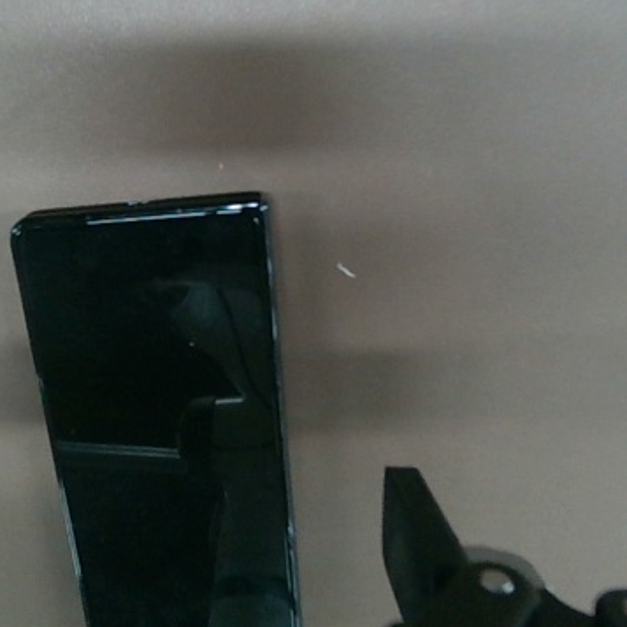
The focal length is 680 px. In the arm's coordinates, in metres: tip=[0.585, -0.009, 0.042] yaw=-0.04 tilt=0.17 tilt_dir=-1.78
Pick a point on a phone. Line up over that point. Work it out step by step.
Phone: at (160, 408)
Spot straight below the gripper: (199, 406)
Error right in the picture ≈ -0.011 m
Error up in the picture ≈ 0.000 m
Picture right, in the arm's axes = (cos(yaw), sin(yaw)) = (cos(-0.04), sin(-0.04)) = (0.999, -0.040)
Picture up, in the arm's axes = (-sin(yaw), cos(yaw)) = (0.040, 0.999)
Move = error right · picture right + error up · picture up = -0.011 · (0.999, -0.040) + 0.000 · (0.040, 0.999) = (-0.011, 0.000) m
Goal = tip + move = (0.585, -0.009) + (-0.011, 0.000) = (0.574, -0.009) m
Length of the move = √((-0.011)² + 0.000²) = 0.011 m
Lined up already (within 0.02 m)? 0.011 < 0.02, so yes
